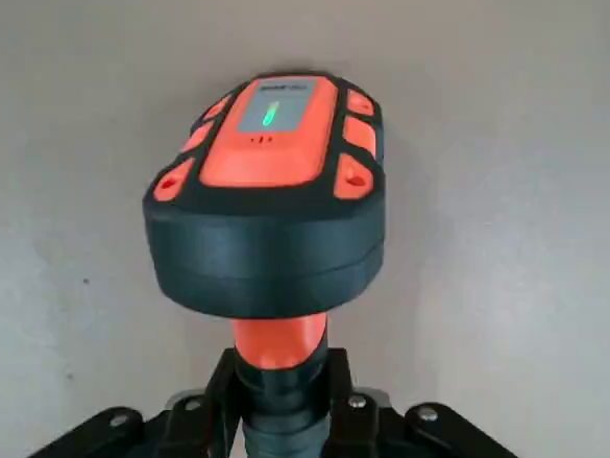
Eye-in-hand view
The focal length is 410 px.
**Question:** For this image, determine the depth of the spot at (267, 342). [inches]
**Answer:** From where the picture was taken, the spot at (267, 342) is about 5 inches away.

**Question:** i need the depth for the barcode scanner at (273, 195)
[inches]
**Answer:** From the lens, the barcode scanner at (273, 195) is about 4 inches away.

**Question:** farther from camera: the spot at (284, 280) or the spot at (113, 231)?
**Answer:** For the spot at (284, 280) versus the spot at (113, 231), the deeper object is the spot at (113, 231).

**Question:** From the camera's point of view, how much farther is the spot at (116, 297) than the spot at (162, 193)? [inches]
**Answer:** The camera's distance to the spot at (116, 297) is greater than its distance to the spot at (162, 193) by 4 inches.

